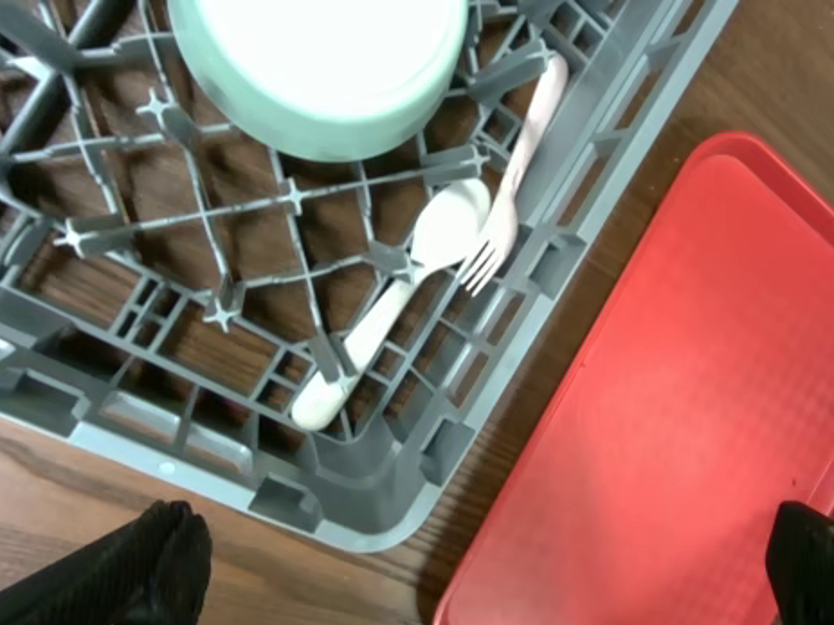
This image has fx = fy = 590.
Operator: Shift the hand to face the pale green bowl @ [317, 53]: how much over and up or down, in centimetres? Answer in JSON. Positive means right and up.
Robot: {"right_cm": -6.0, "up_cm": 6.8}
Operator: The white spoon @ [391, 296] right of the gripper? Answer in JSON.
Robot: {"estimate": false}
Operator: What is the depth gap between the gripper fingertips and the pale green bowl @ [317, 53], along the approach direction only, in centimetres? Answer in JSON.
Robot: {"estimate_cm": 15.5}
